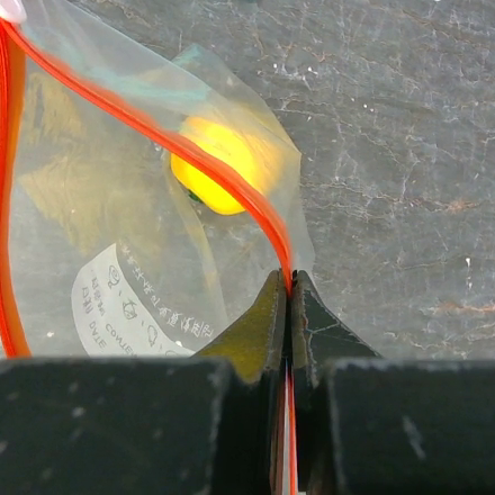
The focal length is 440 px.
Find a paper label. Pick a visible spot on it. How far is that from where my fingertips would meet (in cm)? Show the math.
Where the fingertips would meet: at (289, 276), depth ~ 14.9 cm
Paper label: at (116, 325), depth ~ 35.1 cm
Forward = object depth - fingertip depth = 35.1 - 14.9 = 20.2 cm
Right of the fingertips ~ -14.1 cm
Down from the fingertips ~ 6.3 cm
Straight-line distance = sqrt(forward**2 + right**2 + down**2) = sqrt(20.2**2 + (-14.1)**2 + 6.3**2) = 25.4 cm
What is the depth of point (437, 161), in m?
0.426
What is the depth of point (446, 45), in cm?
42.5
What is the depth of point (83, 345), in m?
0.345
